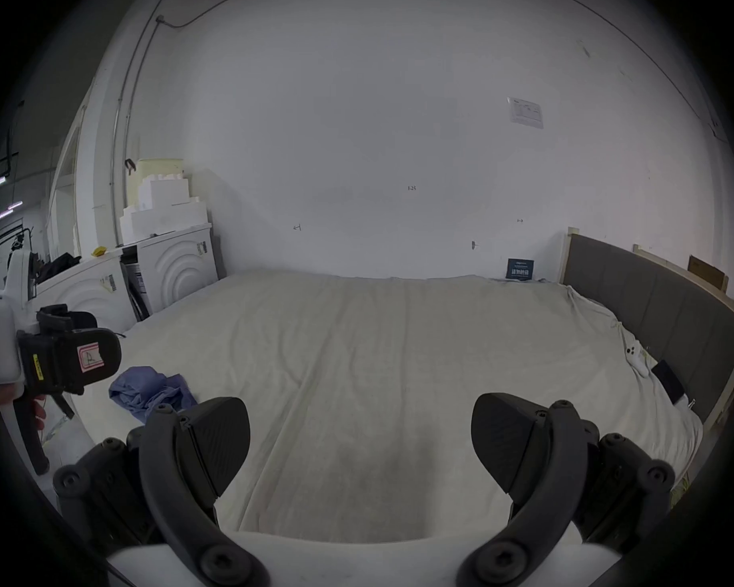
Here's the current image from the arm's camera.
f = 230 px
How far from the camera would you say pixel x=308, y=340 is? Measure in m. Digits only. 0.633
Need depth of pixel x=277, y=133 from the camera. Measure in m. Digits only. 1.041
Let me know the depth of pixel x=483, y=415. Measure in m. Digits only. 0.084
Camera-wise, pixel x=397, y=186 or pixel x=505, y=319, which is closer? pixel x=505, y=319
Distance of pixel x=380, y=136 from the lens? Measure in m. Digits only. 0.994
